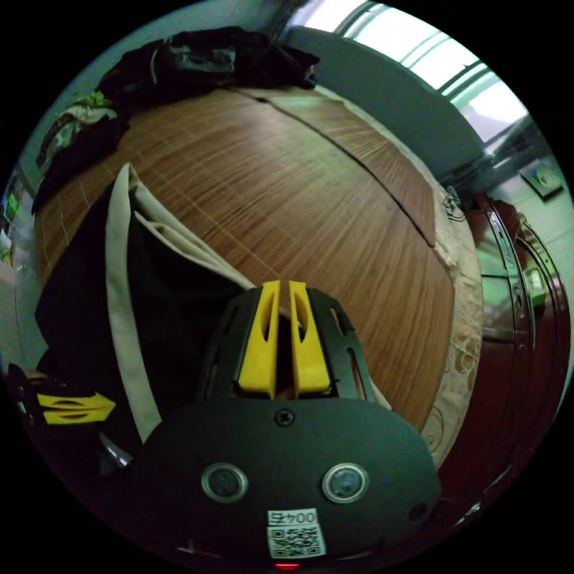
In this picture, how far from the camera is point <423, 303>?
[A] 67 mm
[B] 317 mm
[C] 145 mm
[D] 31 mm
B

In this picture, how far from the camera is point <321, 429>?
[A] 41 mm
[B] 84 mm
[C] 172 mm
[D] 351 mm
A

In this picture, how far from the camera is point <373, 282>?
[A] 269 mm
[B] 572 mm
A

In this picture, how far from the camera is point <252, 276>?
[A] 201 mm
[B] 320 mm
A

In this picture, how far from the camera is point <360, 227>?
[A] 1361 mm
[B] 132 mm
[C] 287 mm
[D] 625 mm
C

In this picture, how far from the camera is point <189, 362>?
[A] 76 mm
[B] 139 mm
B

